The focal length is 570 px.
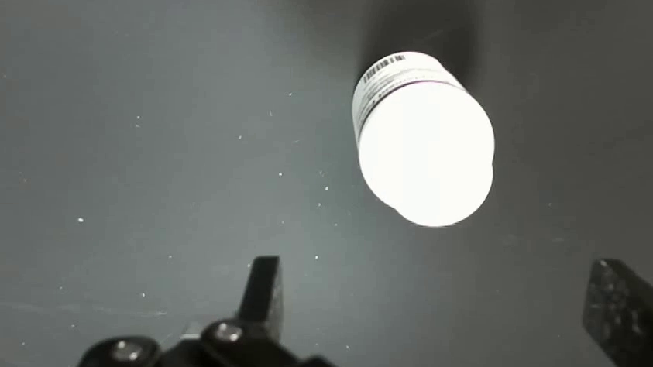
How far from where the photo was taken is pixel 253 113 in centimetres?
30.6

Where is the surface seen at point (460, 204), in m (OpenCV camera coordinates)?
(0.051, 0.008, 0.217)

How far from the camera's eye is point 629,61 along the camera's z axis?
0.296 m

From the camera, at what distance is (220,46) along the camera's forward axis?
29.2cm

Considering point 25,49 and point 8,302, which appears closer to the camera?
point 25,49

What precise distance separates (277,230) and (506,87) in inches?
5.91

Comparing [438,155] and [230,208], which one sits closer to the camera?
[438,155]

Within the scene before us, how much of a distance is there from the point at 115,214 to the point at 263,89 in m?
0.116

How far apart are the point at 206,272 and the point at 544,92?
219 mm

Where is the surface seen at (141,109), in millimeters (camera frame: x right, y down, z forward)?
(-98, -39, 305)

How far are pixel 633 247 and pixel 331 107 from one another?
20.2 cm

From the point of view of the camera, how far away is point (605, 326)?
147 millimetres

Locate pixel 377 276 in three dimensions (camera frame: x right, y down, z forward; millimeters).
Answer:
(32, 58, 348)

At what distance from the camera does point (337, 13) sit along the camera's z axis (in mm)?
286

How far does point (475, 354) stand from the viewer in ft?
1.225

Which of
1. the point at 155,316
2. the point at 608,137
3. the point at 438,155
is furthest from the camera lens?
the point at 155,316

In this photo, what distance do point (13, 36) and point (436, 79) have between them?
0.690 feet

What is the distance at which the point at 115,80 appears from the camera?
29.8cm

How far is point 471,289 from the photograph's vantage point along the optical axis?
352 millimetres

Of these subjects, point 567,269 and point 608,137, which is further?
point 567,269

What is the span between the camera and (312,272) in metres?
0.346

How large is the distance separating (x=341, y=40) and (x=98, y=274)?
0.202 m

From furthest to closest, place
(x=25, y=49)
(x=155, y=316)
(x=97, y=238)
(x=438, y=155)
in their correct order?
(x=155, y=316) → (x=97, y=238) → (x=25, y=49) → (x=438, y=155)
